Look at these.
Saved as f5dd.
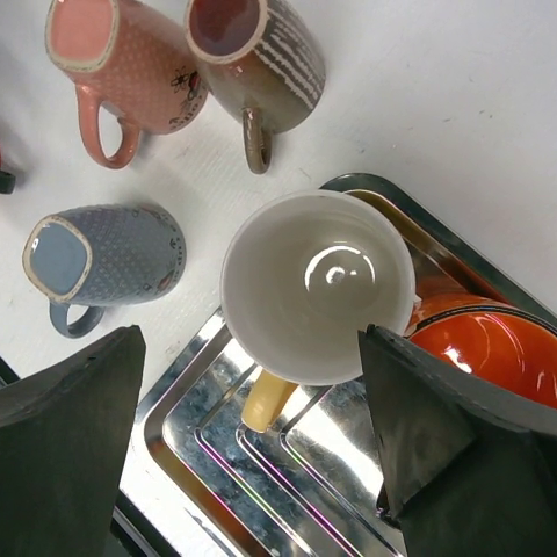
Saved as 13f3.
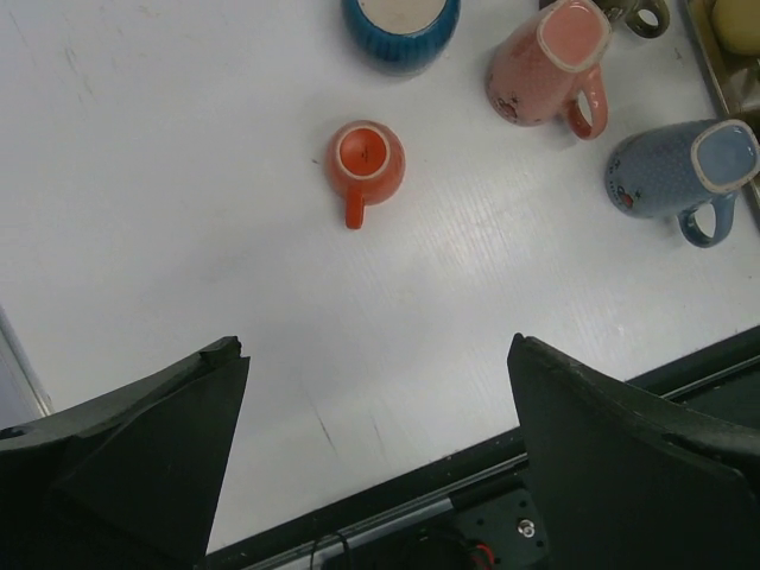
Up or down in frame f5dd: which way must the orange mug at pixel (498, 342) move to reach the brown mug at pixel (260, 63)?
up
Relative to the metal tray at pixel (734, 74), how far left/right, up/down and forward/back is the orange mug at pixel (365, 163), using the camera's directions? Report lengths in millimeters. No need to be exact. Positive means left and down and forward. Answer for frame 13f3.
[290, 82, -40]
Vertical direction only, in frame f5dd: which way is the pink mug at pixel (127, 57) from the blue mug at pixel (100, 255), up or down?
up
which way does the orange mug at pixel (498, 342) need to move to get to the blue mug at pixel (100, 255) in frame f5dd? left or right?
left
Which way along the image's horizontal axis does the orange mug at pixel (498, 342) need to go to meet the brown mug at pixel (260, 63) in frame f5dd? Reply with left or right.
left
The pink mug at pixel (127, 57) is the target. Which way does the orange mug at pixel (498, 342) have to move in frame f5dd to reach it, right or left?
left
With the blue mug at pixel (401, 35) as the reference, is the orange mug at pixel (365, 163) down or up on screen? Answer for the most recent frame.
down
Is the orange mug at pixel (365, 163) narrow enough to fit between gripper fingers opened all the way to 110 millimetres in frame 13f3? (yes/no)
yes
